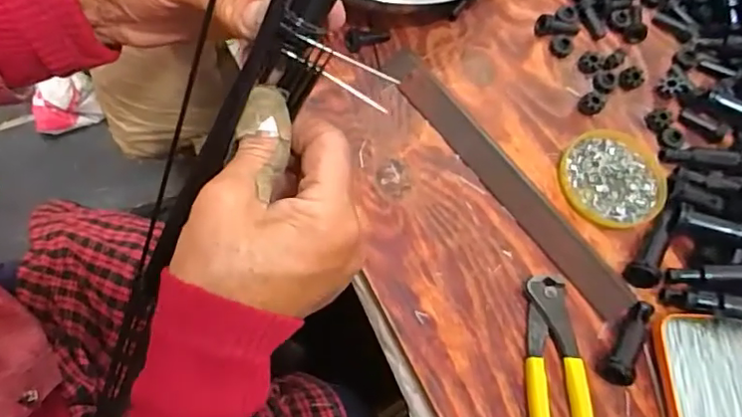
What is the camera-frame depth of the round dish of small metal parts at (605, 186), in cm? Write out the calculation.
Opposite edges: (558, 180), (667, 180)
True size parallel to the image plane: about 9.0 cm
Size in the image = 667 - 558 = 109 px
Focal length: about 570 px
Depth = focal length * true size / size in the image = 570 * 9.0 / 109 = 47.1 cm
